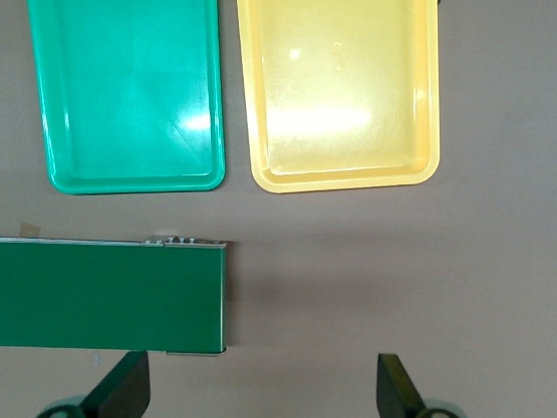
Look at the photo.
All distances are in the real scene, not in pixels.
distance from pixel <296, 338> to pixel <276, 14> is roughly 18.8 in
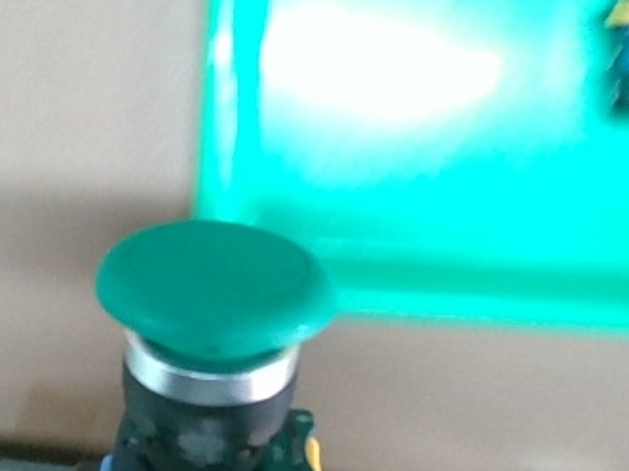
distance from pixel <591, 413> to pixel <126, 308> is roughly 9.6 in
